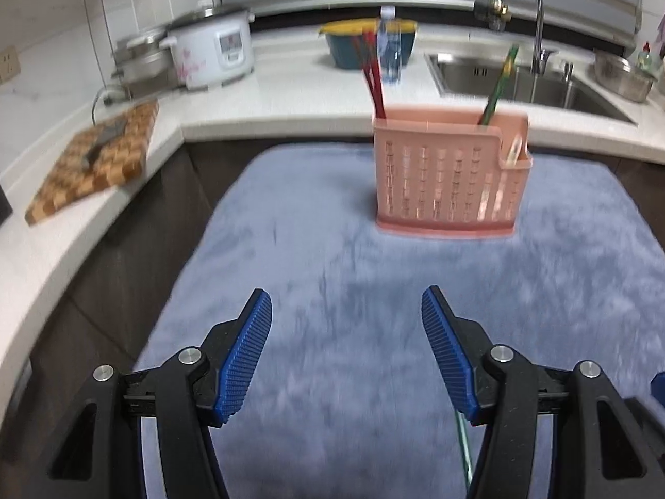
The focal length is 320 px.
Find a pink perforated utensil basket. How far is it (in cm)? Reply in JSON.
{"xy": [450, 178], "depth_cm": 33.2}
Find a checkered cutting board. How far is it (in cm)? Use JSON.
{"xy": [96, 160], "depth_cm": 47.7}
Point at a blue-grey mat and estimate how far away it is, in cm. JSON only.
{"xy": [344, 266], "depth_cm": 35.6}
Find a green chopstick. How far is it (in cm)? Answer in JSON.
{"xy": [462, 446], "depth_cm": 18.9}
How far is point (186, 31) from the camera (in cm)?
65.9
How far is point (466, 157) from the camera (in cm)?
31.2
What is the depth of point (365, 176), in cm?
49.8
